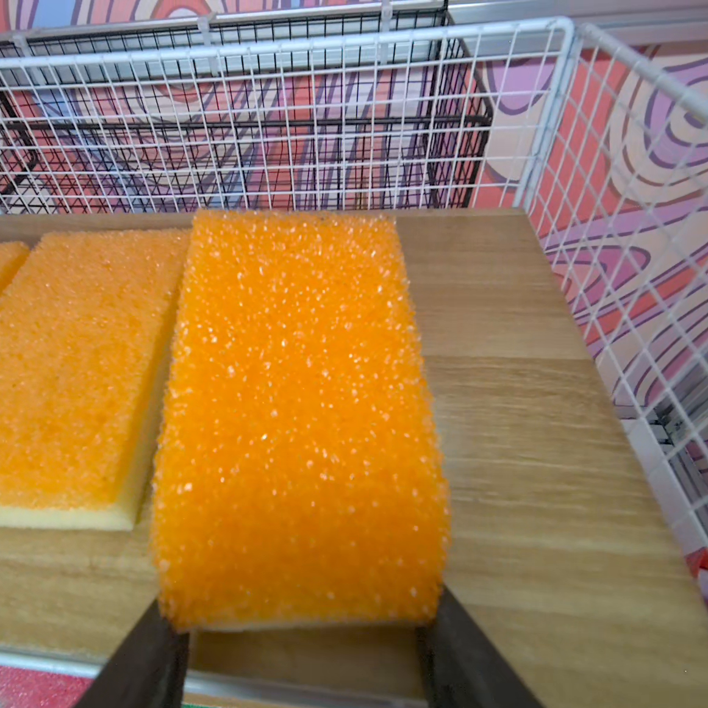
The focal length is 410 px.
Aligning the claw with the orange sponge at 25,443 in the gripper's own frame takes 7.6cm to the left and 2.0cm up.
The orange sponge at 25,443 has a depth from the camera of 11.2cm.
